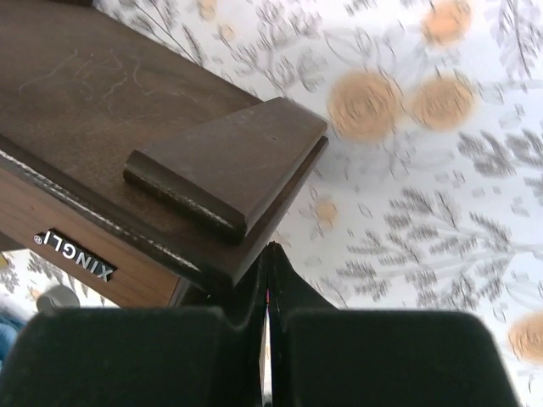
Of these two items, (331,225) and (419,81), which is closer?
(419,81)

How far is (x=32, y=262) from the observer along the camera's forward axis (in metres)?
0.304

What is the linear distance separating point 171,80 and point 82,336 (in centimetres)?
15.5

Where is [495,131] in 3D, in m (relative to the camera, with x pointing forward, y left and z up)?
(0.174, -0.118, 0.040)

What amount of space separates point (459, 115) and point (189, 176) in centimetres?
15.5

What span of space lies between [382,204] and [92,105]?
0.160 meters

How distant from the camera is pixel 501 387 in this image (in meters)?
0.029

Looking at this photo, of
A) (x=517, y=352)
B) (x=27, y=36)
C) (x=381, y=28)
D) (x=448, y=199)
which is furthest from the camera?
(x=517, y=352)

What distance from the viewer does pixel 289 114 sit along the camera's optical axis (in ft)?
0.564

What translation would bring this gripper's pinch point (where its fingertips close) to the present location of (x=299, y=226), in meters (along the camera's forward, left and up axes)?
(0.073, -0.019, 0.006)

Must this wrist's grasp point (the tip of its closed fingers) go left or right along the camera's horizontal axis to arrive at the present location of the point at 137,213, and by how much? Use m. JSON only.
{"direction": "left", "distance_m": 0.031}

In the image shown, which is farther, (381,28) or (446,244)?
(446,244)

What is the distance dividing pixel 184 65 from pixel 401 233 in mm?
164

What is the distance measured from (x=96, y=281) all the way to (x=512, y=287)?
22.3 centimetres

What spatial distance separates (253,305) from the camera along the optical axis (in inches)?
3.12

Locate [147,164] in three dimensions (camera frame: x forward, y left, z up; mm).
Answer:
(86, 32, 11)

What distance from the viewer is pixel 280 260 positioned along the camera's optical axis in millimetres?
117

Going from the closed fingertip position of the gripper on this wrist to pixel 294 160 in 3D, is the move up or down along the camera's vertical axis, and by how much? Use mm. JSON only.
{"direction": "up", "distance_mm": 37}

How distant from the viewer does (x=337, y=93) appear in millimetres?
188

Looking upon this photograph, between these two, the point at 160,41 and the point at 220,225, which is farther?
the point at 160,41

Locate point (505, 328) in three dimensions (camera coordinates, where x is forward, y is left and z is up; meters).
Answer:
(0.209, -0.148, -0.077)

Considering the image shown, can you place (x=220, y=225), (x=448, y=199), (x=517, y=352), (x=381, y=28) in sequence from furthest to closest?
(x=517, y=352)
(x=448, y=199)
(x=381, y=28)
(x=220, y=225)

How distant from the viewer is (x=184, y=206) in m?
0.085

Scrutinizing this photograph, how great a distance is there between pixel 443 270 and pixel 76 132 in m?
0.206

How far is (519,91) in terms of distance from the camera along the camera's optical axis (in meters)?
0.165

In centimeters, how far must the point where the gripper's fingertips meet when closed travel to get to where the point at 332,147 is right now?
8.3

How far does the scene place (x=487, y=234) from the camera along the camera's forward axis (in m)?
0.192
